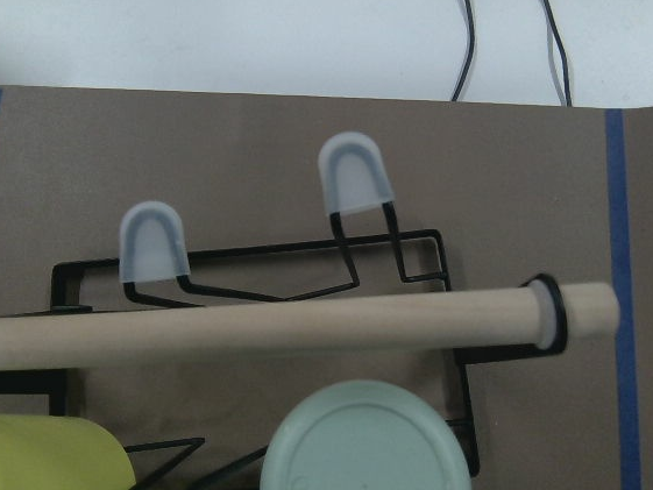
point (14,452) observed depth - 161 millimetres
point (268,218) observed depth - 329 millimetres
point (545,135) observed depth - 329 millimetres
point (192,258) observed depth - 322 millimetres
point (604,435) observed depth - 286 millimetres
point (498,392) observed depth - 295 millimetres
